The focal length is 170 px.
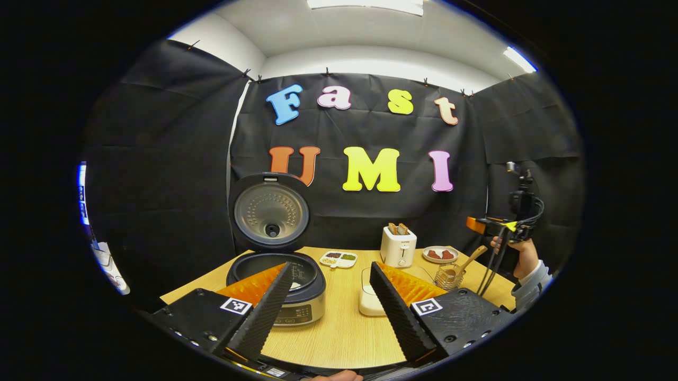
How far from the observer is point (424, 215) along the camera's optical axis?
0.901 metres

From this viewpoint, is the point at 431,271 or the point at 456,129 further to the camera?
the point at 456,129

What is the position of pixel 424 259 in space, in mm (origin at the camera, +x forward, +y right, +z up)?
(653, 397, -354)

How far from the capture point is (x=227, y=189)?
2.996 ft

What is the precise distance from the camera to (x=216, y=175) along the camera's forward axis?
82.1 centimetres

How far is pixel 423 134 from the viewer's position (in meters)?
0.900

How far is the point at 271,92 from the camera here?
0.928 metres

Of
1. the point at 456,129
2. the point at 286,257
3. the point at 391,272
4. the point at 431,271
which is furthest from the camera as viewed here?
the point at 456,129

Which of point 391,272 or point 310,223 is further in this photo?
point 310,223

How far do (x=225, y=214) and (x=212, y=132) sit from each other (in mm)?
584

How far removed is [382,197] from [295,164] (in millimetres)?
533

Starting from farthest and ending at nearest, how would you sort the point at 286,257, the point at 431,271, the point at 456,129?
the point at 456,129
the point at 431,271
the point at 286,257

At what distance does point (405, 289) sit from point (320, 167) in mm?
878

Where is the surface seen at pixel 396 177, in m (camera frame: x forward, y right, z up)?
(0.917, 0.329, 0.090)

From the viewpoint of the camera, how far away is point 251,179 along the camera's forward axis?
0.356 metres

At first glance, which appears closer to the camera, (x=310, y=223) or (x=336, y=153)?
(x=310, y=223)

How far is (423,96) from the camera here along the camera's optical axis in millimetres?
909

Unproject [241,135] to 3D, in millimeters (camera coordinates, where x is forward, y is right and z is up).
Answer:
(914, -632, 412)

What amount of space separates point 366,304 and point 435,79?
66.76 inches

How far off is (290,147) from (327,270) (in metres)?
0.761

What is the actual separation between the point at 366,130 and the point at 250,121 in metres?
0.754

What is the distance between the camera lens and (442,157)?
2.904 ft

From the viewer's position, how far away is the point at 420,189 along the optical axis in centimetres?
89.8
